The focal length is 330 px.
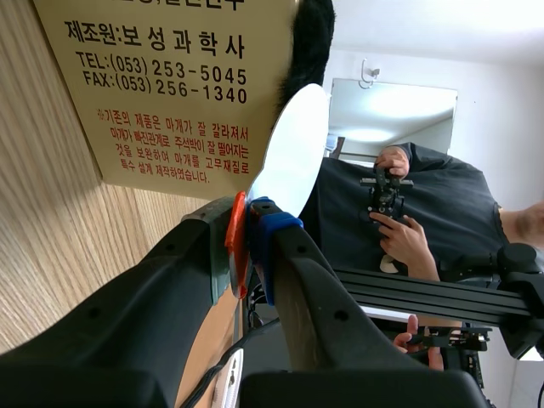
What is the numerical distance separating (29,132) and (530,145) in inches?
121.11

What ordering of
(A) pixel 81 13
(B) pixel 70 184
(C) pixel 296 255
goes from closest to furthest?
1. (C) pixel 296 255
2. (A) pixel 81 13
3. (B) pixel 70 184

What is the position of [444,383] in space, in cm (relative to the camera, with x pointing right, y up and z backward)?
(2.1, -2.3, -4.2)

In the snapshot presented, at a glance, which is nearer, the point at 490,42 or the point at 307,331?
the point at 307,331

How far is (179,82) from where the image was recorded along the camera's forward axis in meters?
0.141

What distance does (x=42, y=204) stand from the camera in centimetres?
15.3

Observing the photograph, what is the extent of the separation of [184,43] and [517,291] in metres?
0.938

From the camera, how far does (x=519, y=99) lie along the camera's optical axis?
2.444 m

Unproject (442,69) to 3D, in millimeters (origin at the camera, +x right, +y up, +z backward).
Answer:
(1259, 1011, -2506)

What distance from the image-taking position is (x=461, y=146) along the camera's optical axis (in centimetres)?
252.3

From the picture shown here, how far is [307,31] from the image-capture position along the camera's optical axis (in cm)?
12.0

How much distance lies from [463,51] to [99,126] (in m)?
2.803

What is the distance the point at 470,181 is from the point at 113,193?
1.168m

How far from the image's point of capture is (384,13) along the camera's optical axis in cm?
204.2

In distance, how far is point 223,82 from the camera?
13.7cm

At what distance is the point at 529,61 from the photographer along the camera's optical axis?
236.6 cm

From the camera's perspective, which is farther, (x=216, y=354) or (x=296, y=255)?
(x=216, y=354)

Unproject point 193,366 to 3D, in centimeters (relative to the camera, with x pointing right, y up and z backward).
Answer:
(-10.7, -21.2, -42.4)

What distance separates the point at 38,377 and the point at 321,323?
4.4 cm

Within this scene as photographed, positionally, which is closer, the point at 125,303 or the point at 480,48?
the point at 125,303

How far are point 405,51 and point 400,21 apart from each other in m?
0.399

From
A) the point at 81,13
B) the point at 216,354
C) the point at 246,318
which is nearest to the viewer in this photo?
the point at 81,13

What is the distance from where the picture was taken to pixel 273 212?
4.09 inches
